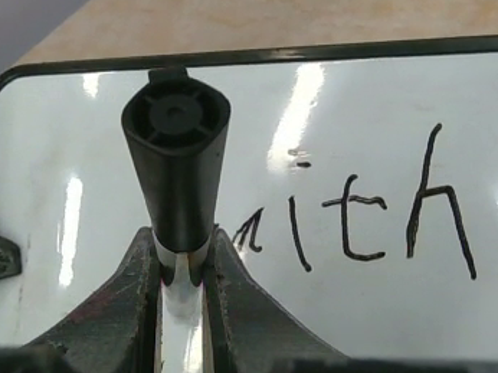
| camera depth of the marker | 7.4 cm |
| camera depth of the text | 20.0 cm |
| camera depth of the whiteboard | 18.1 cm |
